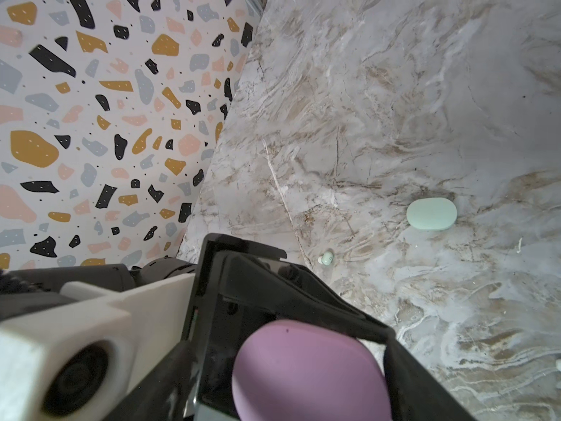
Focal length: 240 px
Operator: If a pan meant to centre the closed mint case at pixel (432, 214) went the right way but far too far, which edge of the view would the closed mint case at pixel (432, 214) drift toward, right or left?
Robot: left
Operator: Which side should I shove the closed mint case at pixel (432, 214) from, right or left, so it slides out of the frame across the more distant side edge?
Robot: right
